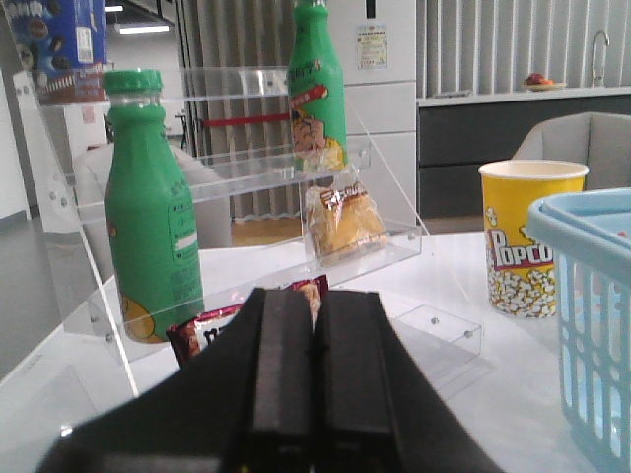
<question>Estimate how far from the lens the spot at pixel (269, 308) is. Report lengths in cm.</question>
<answer>10.4 centimeters</answer>
<question>how far apart the spot at pixel (246, 414) and the spot at pixel (187, 292)
Report lengths in cm.</question>
<answer>32.8 centimeters</answer>
<question>Give the depth of the spot at pixel (520, 247) relative to the camera. Report lengths in cm.</question>
<answer>57.4 centimeters</answer>
<question>Camera distance of the spot at pixel (522, 381)? Report lengths in cm.</question>
<answer>47.1 centimeters</answer>
<question>Which is nearest the camera out of the spot at pixel (371, 220) and the spot at pixel (132, 302)?</question>
<answer>The spot at pixel (132, 302)</answer>
<question>How much distance separates the camera from the spot at pixel (246, 414)? Report lengths in cm.</question>
<answer>7.2 centimeters</answer>
<question>What's the camera's distance to the spot at pixel (187, 292)? Report lengths in cm.</question>
<answer>38.5 centimeters</answer>
